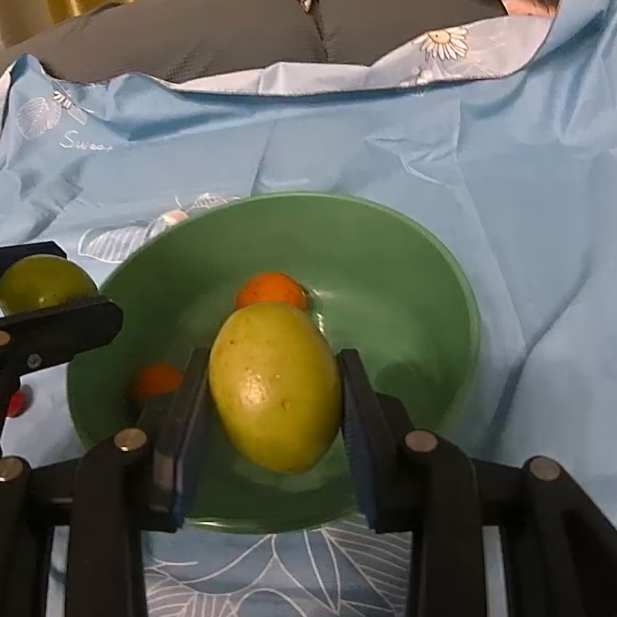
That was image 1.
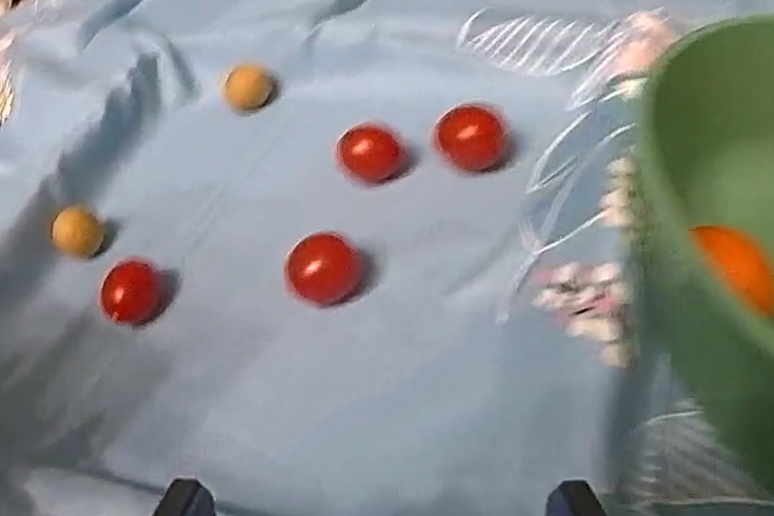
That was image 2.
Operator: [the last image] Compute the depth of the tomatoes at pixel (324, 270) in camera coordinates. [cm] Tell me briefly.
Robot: Depth: 23.7 centimetres.
